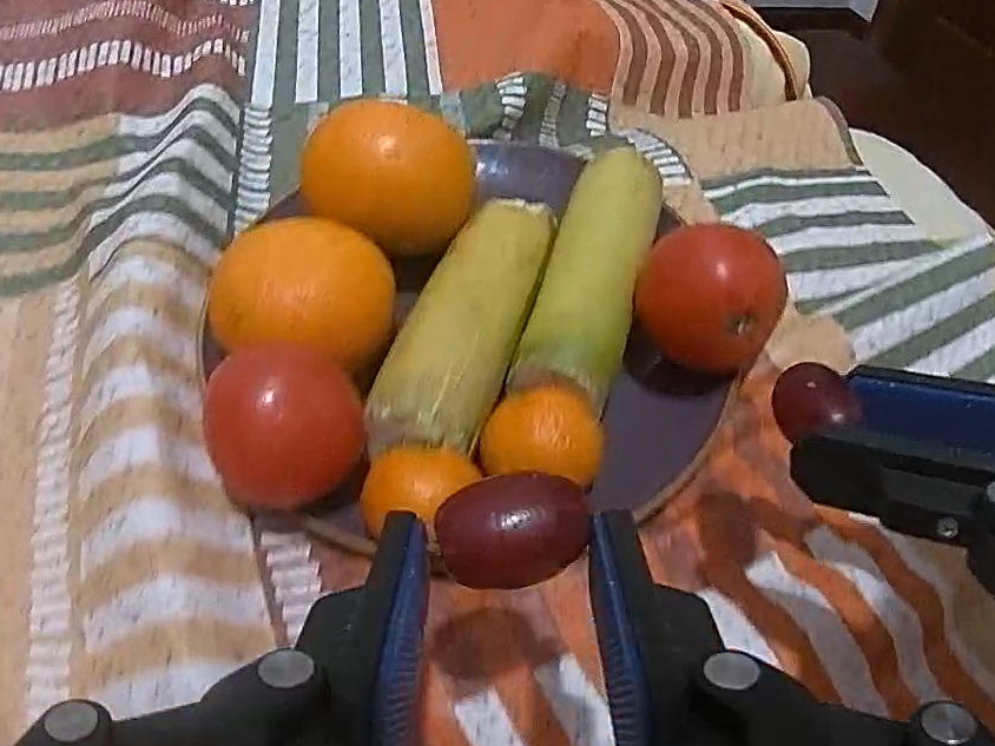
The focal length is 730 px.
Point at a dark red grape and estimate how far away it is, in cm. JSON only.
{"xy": [513, 529], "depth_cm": 11.8}
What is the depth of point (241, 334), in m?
0.215
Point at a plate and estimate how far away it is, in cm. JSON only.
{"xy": [660, 444], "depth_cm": 23.2}
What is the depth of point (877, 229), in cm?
33.6
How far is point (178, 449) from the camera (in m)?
0.204
